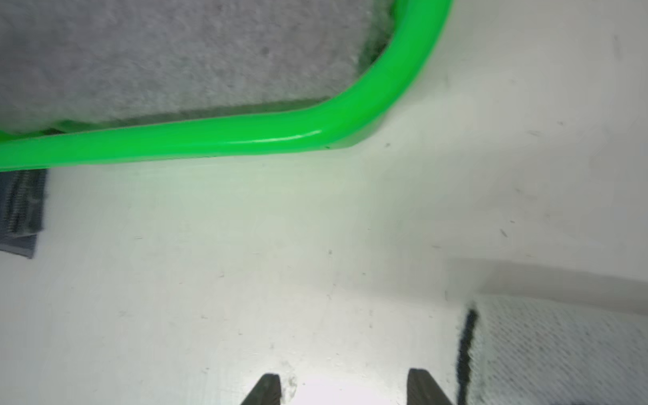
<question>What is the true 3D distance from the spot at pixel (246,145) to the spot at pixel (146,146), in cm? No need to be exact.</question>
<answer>~6 centimeters</answer>
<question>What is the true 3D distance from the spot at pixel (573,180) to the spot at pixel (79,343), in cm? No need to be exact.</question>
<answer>~41 centimeters</answer>
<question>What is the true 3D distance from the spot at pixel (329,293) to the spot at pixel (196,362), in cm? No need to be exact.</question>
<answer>~12 centimeters</answer>
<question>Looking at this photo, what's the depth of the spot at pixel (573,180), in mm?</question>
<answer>~170 millimeters</answer>
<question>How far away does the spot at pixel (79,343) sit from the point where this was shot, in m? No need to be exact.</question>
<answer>~0.24 meters</answer>
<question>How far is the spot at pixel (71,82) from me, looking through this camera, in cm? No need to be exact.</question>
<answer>~17 centimeters</answer>
